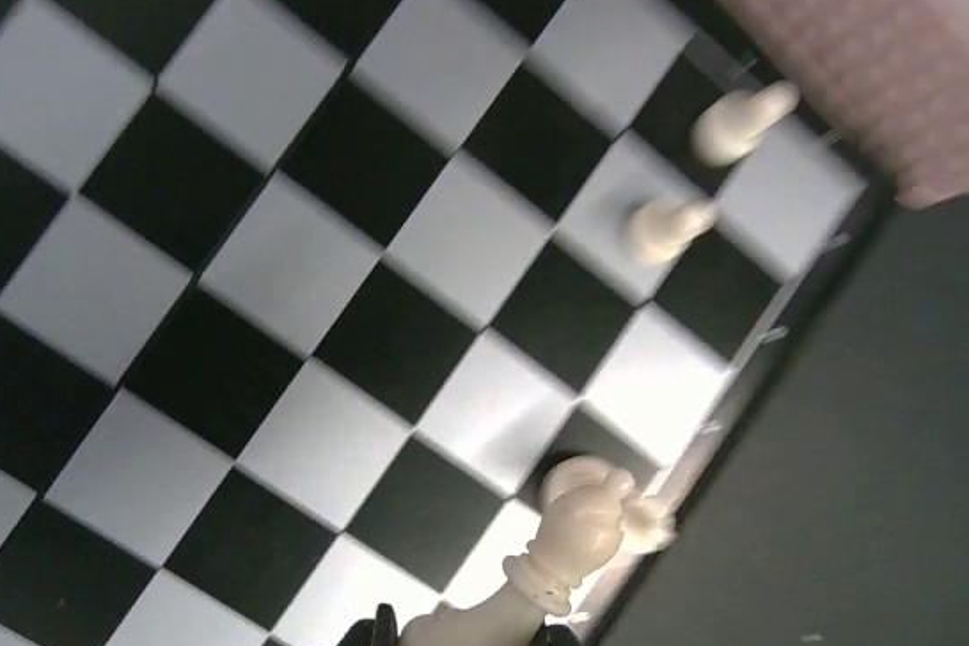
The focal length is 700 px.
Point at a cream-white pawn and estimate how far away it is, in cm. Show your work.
Location: (732, 128)
Endpoints: (724, 97), (762, 139)
Span in the image = √((762 − 724)² + (139 − 97)²) = 57 px
Actual span ≈ 1.5 cm
Depth = focal length × actual span ÷ span in the image = 700 × 1.5 ÷ 57 = 18.4 cm
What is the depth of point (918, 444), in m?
0.223
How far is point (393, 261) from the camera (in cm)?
17.2
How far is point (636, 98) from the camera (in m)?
0.180
